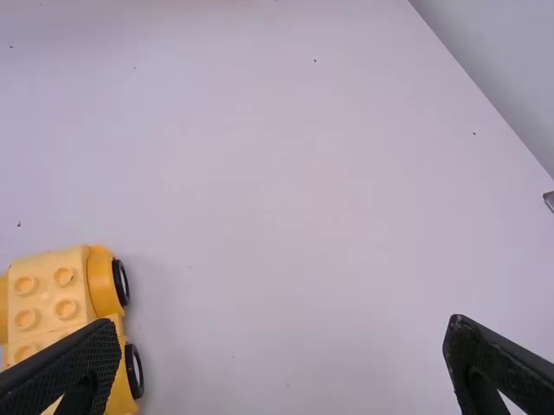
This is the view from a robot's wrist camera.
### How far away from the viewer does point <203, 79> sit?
0.302 meters from the camera.

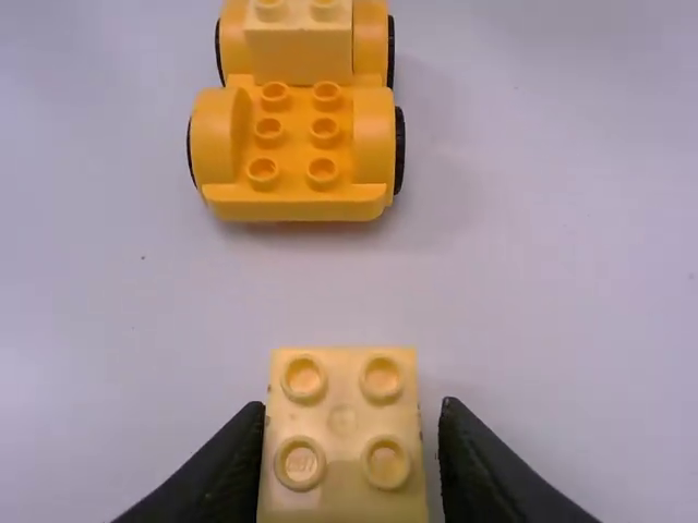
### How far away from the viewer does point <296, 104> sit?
0.131 meters from the camera.

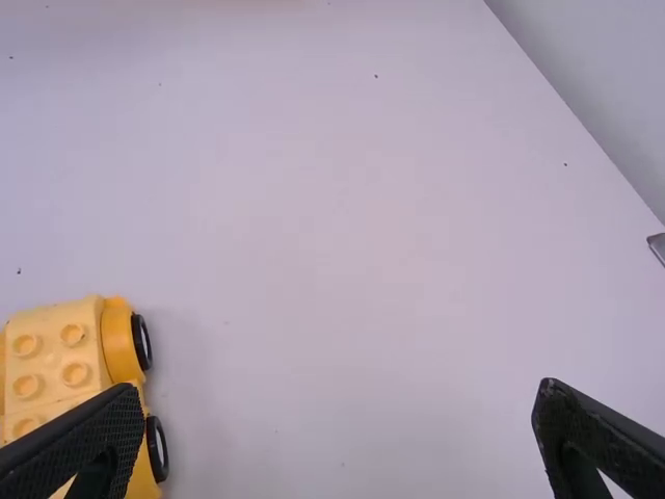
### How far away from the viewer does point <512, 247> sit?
0.282 meters from the camera.

